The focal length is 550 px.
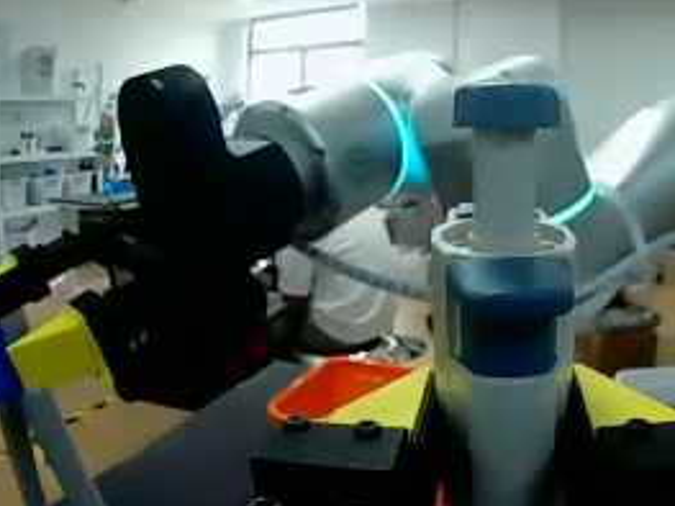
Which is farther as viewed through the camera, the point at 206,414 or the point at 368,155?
the point at 206,414

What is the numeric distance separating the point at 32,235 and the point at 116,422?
2.67m

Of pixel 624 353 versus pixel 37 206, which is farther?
pixel 37 206

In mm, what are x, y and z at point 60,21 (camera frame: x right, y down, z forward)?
(-2696, -1894, 4238)

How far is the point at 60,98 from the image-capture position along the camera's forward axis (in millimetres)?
4214

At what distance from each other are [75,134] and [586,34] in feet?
16.16

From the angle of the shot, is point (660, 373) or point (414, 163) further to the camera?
point (660, 373)

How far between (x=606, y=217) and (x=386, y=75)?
181 millimetres

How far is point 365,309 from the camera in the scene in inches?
75.22

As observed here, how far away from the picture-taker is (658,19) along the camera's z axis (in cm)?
416.0

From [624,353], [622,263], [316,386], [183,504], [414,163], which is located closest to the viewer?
[622,263]

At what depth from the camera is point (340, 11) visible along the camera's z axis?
215.03 inches

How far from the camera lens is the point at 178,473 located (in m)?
0.56

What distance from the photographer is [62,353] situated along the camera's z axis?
0.19 m

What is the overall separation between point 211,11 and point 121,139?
6.05 metres

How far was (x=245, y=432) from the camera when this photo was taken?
0.65 m

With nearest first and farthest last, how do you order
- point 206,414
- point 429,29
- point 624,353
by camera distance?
point 206,414
point 624,353
point 429,29

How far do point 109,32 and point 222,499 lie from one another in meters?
5.30

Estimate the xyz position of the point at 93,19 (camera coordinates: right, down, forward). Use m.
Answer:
(-2.498, -2.046, 4.560)

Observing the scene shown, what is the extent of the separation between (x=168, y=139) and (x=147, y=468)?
45.3 centimetres

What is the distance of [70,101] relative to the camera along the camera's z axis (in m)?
4.37

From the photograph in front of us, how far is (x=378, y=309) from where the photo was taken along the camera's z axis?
1941mm

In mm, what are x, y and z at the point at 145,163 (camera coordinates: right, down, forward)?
(-103, -42, 273)
